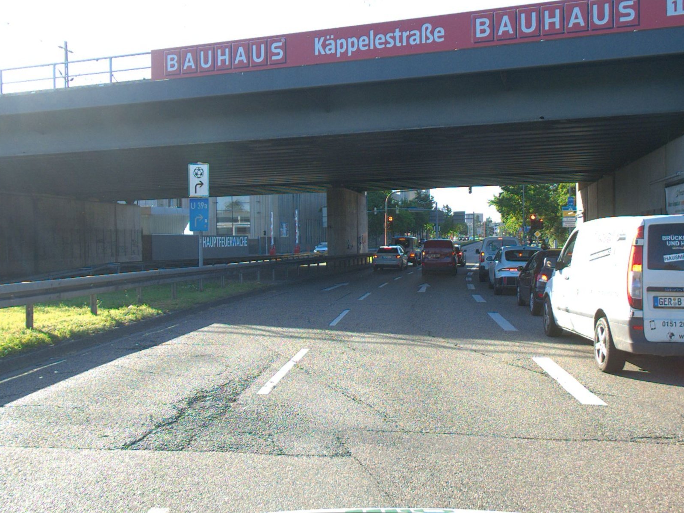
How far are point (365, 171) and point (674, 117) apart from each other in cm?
1919

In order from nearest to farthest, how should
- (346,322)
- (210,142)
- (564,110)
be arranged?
(346,322)
(564,110)
(210,142)

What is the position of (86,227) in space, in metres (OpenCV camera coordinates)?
(-18.40, -1.99, 50.29)

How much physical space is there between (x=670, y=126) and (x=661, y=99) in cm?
386

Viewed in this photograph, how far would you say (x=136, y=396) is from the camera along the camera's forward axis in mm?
6645

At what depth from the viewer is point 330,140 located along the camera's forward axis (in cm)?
2561

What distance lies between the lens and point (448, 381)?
292 inches

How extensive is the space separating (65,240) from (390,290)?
33964 mm

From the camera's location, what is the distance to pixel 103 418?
19.1ft

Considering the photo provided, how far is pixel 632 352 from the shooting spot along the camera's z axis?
890 cm

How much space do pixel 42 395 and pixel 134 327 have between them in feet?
16.4

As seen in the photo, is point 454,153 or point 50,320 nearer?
point 50,320

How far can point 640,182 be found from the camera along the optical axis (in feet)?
90.0

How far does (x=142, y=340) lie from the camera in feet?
33.9

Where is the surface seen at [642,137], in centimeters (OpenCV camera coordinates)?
(1141, -432, 2585)

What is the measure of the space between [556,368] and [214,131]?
19367 mm

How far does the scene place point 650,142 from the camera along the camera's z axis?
27467mm

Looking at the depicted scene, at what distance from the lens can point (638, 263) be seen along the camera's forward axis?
8.32 metres

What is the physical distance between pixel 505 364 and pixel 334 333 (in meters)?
3.48

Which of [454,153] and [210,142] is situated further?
[454,153]

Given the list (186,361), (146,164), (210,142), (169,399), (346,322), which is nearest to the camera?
(169,399)

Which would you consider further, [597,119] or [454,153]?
[454,153]

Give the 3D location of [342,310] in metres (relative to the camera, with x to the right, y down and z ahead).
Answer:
(0.01, 1.09, 14.75)
